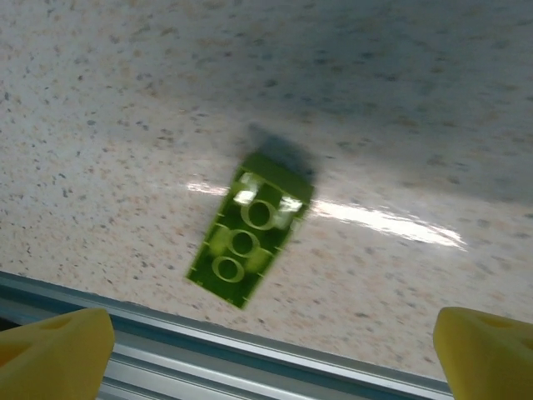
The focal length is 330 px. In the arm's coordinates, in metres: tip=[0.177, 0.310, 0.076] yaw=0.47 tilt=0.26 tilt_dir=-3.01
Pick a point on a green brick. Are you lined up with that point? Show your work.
Green brick: pixel (265, 204)
Spot straight below the gripper: (304, 228)
Gap right in the picture ≈ -0.014 m
Gap up in the picture ≈ 0.017 m
Picture right, in the arm's axes = (cos(yaw), sin(yaw)) = (cos(0.47), sin(0.47)) = (0.892, 0.453)
Picture up, in the arm's axes = (-sin(yaw), cos(yaw)) = (-0.453, 0.892)
Move = gap right · picture right + gap up · picture up = -0.014 · (0.892, 0.453) + 0.017 · (-0.453, 0.892) = (-0.020, 0.009) m
New position = tip + move = (0.177, 0.310) + (-0.020, 0.009) = (0.157, 0.319) m
Length of the move = √((-0.020)² + 0.009²) = 0.022 m
Lined up (within 0.02 m)? 0.022 ≥ 0.02, so no
